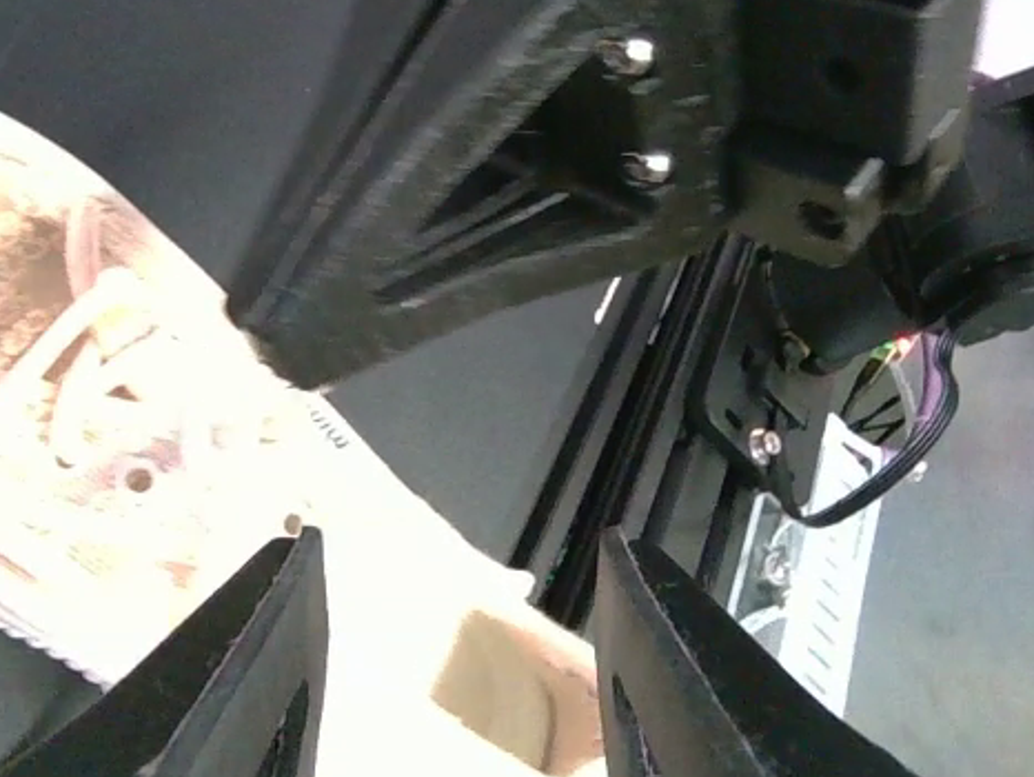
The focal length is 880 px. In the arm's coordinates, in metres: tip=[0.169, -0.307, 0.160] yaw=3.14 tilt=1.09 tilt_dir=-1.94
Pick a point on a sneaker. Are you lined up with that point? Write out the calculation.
Sneaker: pixel (12, 409)
Spot straight below the gripper: (102, 690)
Gap right in the image ~ -0.040 m
Gap up in the image ~ 0.044 m
Image right, in the arm's axes = (cos(yaw), sin(yaw)) = (cos(3.14), sin(3.14)) = (-1.000, 0.002)
Image up, in the arm's axes = (-sin(yaw), cos(yaw)) = (-0.002, -1.000)
Move = gap right * image right + gap up * image up = -0.040 * (-1.000, 0.002) + 0.044 * (-0.002, -1.000) = (0.040, -0.044) m
Target = tip + move = (0.169, -0.307) + (0.040, -0.044) = (0.209, -0.351) m
Length of the move = sqrt(0.040**2 + (-0.044)**2) = 0.059 m
Lined up (within 0.02 m)? 0.059 >= 0.02, so no
